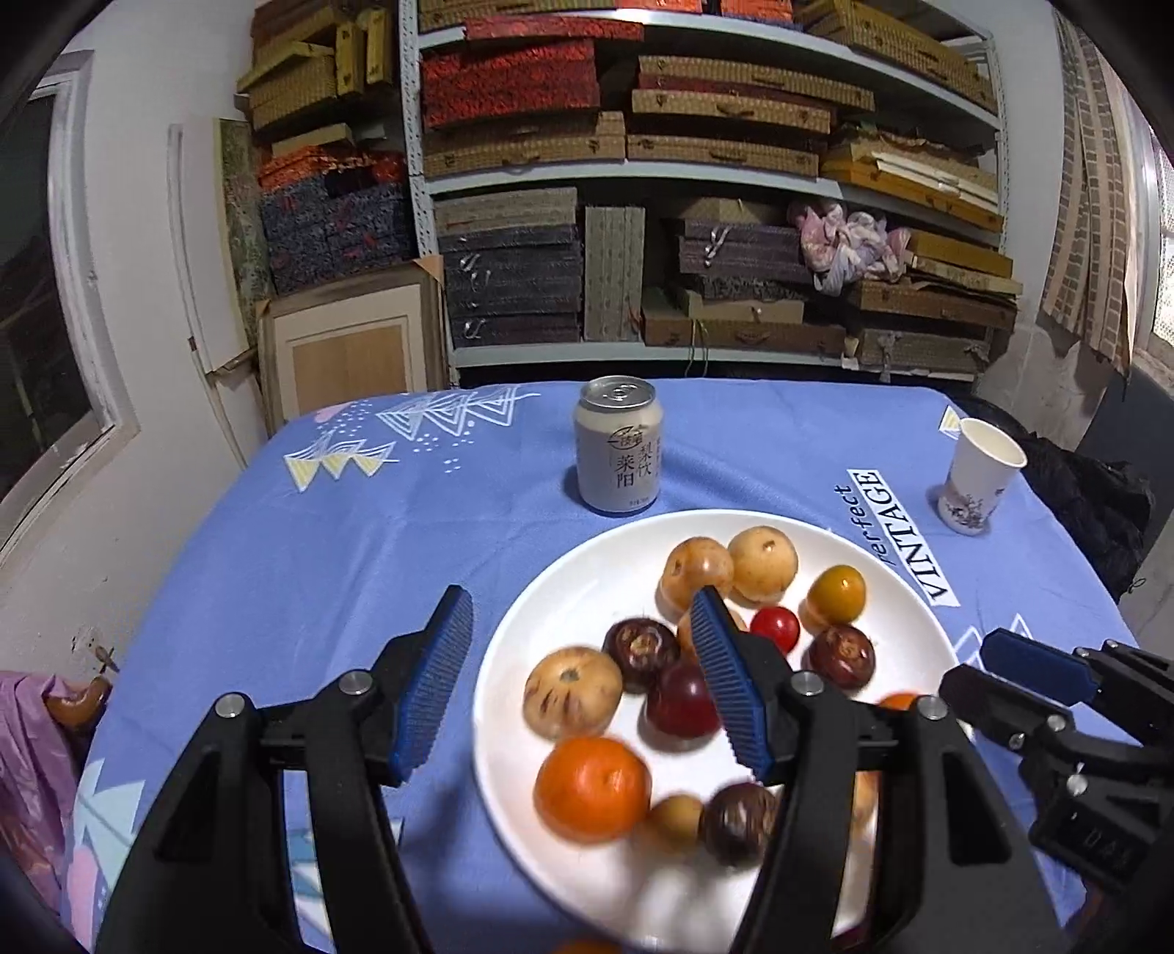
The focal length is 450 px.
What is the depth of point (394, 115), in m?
1.202
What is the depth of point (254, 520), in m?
0.346
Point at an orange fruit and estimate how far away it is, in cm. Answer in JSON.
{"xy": [593, 787], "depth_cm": 14.2}
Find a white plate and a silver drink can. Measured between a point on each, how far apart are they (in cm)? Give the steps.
White plate: pixel (564, 601), depth ≈ 25.0 cm
Silver drink can: pixel (617, 415), depth ≈ 30.2 cm
Gap in the image plane ≈ 11.7 cm
Depth gap = 30.2 - 25.0 = 5.2 cm
Straight-line distance = sqrt(gap in the image plane^2 + depth gap^2) = sqrt(11.7^2 + 5.2^2) = 12.8 cm
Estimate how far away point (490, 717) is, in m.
0.183
